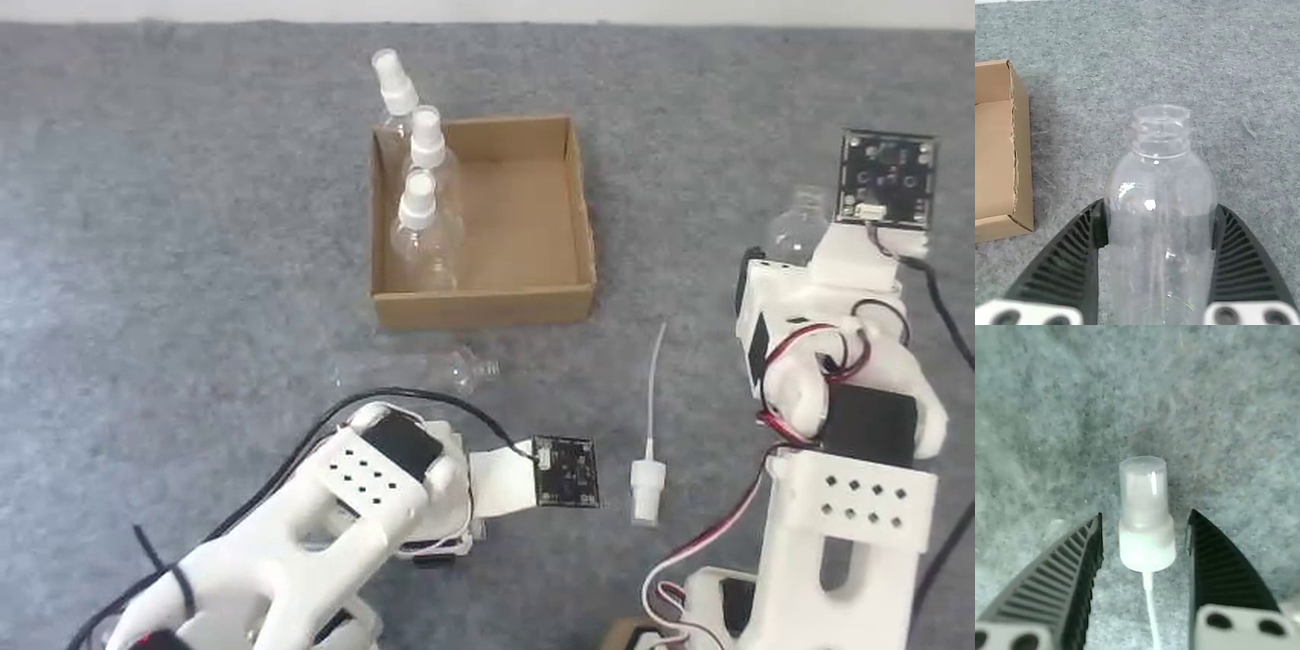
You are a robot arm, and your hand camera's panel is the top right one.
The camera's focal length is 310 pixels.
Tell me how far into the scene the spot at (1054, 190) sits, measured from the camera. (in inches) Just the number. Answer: 11.5
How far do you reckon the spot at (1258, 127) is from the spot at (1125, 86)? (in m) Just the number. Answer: 0.146
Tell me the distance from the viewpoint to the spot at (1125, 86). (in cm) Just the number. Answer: 33.5
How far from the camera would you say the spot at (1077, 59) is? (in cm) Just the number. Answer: 35.4
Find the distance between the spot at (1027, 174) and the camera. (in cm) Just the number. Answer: 28.4
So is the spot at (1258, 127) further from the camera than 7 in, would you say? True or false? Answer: true
